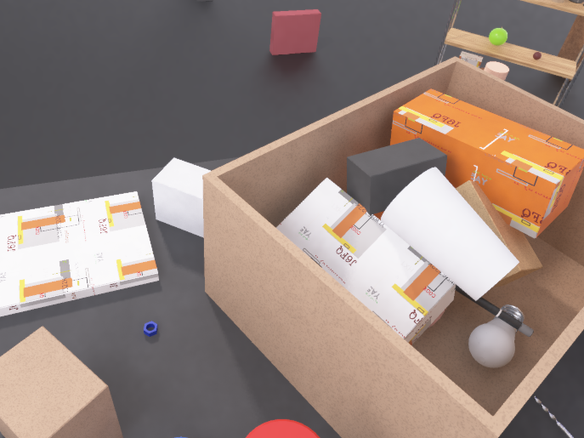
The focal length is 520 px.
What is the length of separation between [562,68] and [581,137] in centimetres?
203.7

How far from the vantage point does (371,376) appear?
0.396 m

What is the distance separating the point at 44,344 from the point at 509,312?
45.1 cm

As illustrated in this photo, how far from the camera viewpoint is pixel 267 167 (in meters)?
0.506

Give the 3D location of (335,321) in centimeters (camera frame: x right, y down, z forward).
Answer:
(3.3, 7.8, 40.0)

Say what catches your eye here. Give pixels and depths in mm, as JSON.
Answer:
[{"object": "box", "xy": [496, 157], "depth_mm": 517}, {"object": "cup", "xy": [449, 233], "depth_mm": 444}]

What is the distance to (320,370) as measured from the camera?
0.454 m

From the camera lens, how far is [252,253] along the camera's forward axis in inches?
17.85

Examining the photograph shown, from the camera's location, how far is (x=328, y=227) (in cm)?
52.6

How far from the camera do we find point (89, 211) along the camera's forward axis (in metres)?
0.627

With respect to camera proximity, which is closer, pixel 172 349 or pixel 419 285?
pixel 419 285

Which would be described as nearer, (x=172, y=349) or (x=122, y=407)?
(x=122, y=407)

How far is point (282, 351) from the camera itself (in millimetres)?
495

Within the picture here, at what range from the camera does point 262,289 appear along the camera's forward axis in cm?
47.0

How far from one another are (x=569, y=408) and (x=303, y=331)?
0.293 metres

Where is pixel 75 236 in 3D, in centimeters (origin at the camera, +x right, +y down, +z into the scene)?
(-25.0, 2.0, 59.7)

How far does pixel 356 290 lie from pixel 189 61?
235.4 centimetres
